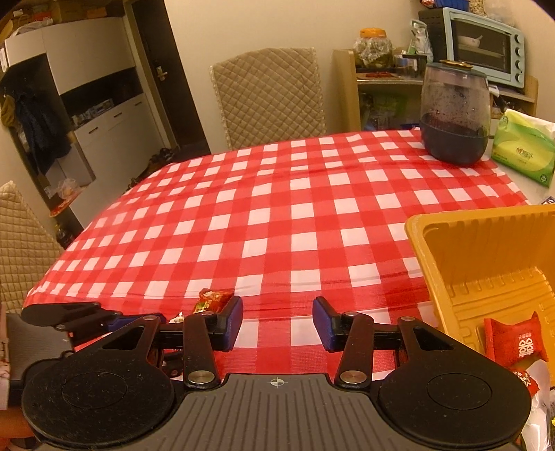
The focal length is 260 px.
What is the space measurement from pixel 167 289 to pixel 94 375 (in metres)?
0.229

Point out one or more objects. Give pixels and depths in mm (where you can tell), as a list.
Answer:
- red packet (517, 342)
- basket (451, 243): 174 mm
- brighter snack (213, 300): 223 mm

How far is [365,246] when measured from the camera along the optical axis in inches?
10.00

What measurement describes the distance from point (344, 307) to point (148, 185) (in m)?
0.470

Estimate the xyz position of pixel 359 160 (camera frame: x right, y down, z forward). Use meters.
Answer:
(0.133, -0.125, 0.384)

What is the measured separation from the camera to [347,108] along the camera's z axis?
37.31 inches

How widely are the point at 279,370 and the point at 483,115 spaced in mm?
430

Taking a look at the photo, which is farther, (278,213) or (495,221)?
(278,213)

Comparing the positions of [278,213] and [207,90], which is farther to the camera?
[207,90]

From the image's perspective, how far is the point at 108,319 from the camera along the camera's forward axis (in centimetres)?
17.7

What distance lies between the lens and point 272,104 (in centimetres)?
94.2

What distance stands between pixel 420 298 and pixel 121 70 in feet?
10.093

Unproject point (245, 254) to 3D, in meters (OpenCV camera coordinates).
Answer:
(-0.033, 0.016, 0.281)

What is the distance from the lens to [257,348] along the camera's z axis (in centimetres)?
19.7

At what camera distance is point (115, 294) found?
27.1cm

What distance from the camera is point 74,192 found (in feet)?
5.488

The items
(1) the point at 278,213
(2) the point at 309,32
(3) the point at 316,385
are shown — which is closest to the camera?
(3) the point at 316,385

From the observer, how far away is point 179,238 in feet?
1.075
